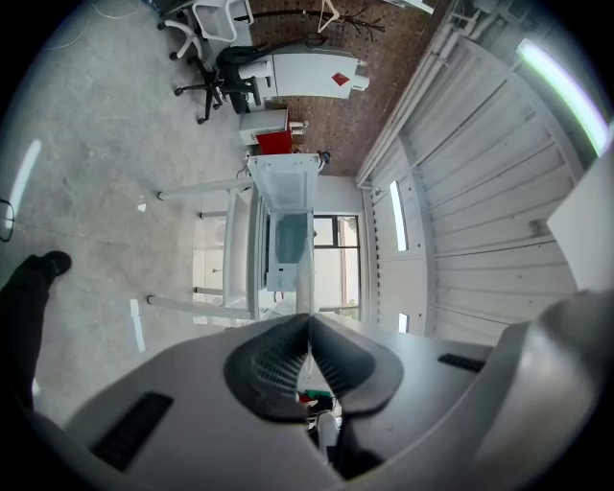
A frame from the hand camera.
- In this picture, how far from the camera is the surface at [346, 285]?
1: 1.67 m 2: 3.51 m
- 2
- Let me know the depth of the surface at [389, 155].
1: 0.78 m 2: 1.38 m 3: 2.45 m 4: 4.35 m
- 3
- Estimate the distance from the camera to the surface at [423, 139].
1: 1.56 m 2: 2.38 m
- 1
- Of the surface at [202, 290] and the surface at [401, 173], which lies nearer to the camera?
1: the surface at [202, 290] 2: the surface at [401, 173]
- 1
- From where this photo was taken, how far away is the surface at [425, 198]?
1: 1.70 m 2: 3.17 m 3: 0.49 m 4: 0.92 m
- 1
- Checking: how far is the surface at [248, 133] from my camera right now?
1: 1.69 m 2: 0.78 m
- 1
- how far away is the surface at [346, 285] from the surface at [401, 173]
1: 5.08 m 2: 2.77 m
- 2
